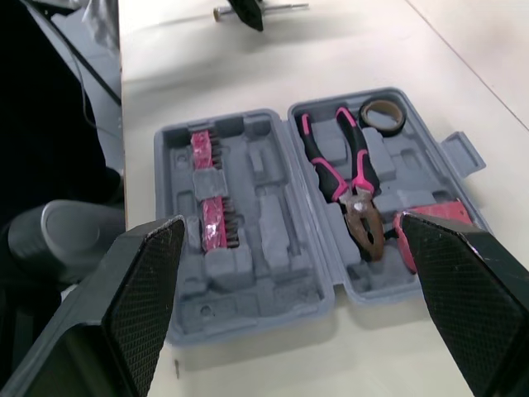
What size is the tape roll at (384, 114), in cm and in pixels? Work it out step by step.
Actual size ≈ 4.3 cm
Endpoints: (362, 105), (404, 123)
Size in pixels = sqrt((404 - 362)^2 + (123 - 105)^2) = 46 px
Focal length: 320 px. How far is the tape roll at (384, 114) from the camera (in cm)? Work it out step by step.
Depth = focal length * actual size / size in pixels = 320 * 4.3 / 46 = 29.9 cm
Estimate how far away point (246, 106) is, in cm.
35.2
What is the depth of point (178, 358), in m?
0.226
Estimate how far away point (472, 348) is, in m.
0.070
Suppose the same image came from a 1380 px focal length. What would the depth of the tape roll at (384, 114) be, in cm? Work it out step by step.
Depth = focal length * actual size / size in pixels = 1380 * 4.3 / 46 = 129.0 cm
